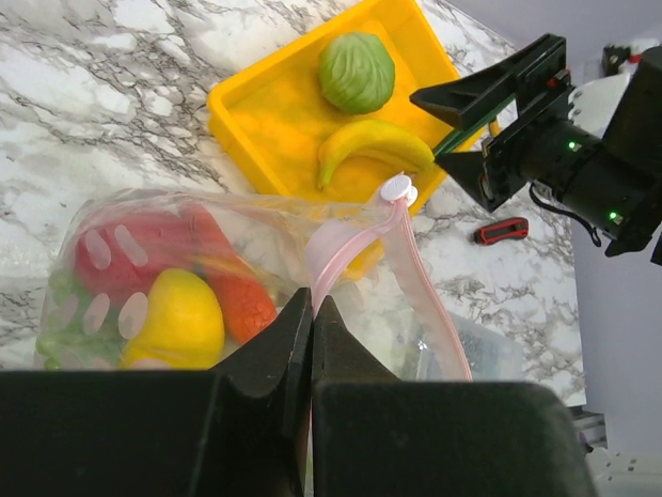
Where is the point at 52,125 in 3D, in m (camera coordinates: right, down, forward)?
(-0.253, -0.111, 0.376)

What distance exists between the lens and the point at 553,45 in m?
0.321

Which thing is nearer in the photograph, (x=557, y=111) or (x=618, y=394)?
(x=557, y=111)

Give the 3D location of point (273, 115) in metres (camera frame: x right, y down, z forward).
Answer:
(-0.069, -0.159, 0.504)

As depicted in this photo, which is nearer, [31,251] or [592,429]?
[31,251]

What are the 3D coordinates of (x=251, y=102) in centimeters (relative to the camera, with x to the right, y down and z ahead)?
(-9.3, -17.1, 48.9)

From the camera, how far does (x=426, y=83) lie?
64.7cm

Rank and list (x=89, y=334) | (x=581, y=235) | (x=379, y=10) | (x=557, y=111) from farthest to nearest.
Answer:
(x=581, y=235) → (x=379, y=10) → (x=557, y=111) → (x=89, y=334)

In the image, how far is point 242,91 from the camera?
1.480 feet

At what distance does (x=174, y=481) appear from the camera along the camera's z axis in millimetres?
31

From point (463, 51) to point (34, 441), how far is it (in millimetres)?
844

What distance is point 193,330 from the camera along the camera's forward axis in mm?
264

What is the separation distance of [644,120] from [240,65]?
0.405 meters

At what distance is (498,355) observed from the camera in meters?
0.667

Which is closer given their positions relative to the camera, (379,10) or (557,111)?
(557,111)

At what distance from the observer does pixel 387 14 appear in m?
0.610

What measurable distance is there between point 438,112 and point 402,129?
15.4 centimetres

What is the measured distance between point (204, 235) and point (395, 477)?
28.9 cm

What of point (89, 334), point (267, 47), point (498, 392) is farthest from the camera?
point (267, 47)

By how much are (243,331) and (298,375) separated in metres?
0.210

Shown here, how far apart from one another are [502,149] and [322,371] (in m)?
0.319

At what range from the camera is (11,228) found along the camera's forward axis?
0.348 metres

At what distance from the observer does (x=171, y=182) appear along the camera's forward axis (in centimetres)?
42.8
